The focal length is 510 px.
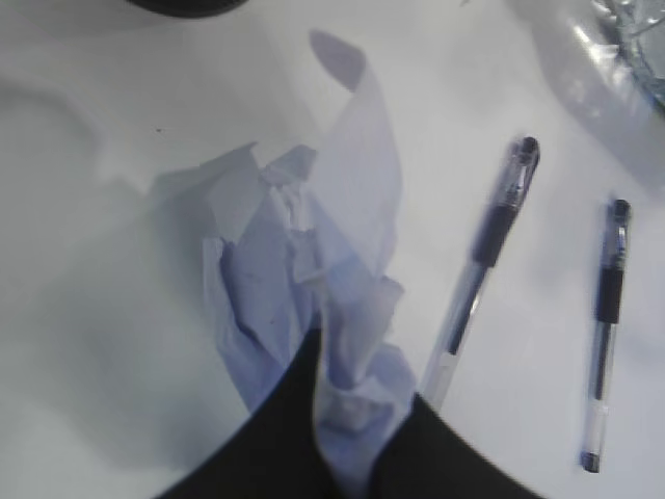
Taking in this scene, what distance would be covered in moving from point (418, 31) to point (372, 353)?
177 millimetres

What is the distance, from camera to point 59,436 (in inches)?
7.16

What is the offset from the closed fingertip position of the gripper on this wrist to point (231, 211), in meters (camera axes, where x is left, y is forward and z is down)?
(0.042, 0.081, -0.040)

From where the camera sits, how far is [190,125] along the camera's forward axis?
0.196 metres

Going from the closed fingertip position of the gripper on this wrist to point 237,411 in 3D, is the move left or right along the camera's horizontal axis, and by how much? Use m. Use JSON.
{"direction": "left", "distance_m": 0.041}

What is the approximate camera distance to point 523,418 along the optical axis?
0.266 m

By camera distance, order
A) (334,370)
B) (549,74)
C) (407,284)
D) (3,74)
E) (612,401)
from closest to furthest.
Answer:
(334,370)
(3,74)
(407,284)
(549,74)
(612,401)

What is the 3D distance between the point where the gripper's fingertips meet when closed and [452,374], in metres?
0.143

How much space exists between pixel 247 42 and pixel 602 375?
25.4cm

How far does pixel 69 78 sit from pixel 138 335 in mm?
95

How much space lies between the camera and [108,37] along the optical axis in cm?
18.4

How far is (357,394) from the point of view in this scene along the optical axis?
8.9 centimetres

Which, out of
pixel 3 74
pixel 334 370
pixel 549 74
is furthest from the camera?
pixel 549 74

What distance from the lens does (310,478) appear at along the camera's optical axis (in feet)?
0.213

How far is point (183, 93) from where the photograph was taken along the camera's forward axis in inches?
7.68

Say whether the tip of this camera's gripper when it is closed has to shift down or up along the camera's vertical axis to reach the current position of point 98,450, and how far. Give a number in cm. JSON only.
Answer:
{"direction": "down", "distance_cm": 4.7}

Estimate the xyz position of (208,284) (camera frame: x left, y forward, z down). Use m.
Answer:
(0.048, 0.199, 0.020)

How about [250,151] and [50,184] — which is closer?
[50,184]

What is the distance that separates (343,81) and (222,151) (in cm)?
6.1

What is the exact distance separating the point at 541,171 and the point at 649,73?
0.321 ft

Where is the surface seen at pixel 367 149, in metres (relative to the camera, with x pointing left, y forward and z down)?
(-0.015, 0.226, -0.037)

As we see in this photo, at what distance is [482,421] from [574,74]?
0.609 ft

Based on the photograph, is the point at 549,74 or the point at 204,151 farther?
the point at 549,74

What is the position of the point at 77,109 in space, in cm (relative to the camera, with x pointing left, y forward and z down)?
(9.0, 18.1, -4.3)

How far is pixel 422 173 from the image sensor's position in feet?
0.779

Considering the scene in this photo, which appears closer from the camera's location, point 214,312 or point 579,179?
point 214,312

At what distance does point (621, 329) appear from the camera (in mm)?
293
